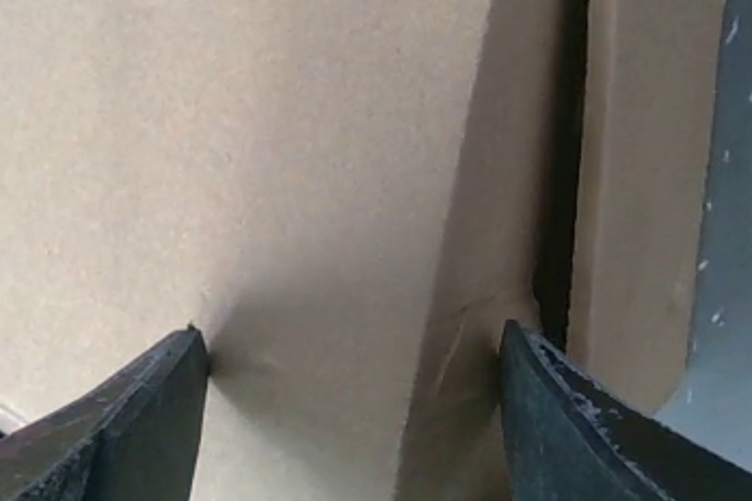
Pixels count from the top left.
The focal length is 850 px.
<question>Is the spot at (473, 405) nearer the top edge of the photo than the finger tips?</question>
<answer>no</answer>
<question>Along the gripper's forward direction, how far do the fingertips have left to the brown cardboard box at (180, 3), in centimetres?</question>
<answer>5.5 cm</answer>
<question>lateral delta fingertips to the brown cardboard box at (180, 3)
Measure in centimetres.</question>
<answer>3.3 cm to the left</answer>
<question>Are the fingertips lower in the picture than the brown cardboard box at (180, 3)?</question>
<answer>yes</answer>
